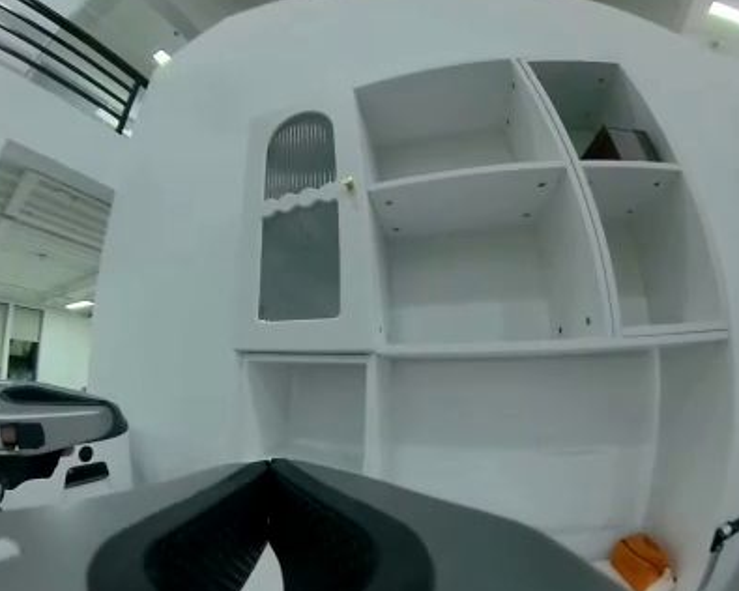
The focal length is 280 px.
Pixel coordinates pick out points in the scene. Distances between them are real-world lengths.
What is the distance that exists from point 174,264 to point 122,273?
47.9 centimetres

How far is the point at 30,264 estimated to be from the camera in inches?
80.89

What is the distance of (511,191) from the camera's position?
23.42 inches

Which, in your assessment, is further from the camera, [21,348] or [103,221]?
[21,348]

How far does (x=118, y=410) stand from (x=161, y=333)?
0.364 m

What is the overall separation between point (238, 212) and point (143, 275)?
0.627 metres

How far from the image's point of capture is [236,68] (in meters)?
1.232

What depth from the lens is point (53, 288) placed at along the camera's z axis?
294.7 cm

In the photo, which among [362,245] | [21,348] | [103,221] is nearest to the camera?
[362,245]

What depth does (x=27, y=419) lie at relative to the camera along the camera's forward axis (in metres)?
0.080

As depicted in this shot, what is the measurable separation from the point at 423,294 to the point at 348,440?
0.425 meters

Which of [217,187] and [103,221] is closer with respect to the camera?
[217,187]

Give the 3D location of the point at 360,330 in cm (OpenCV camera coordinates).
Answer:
(-1.5, 6.0, 49.9)

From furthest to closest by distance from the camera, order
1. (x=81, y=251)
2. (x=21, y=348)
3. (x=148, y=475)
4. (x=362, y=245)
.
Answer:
(x=21, y=348) > (x=81, y=251) > (x=148, y=475) > (x=362, y=245)

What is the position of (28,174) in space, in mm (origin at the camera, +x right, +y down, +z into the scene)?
(-2122, -934, 930)

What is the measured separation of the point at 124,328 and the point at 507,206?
1571 millimetres

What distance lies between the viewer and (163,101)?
4.688 ft

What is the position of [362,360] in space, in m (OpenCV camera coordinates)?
(-0.011, 0.114, 0.503)

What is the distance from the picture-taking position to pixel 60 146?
3.077 ft

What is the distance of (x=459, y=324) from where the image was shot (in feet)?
2.360

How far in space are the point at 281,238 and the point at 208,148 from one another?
94.6cm

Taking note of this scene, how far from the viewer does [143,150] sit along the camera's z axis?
4.410ft
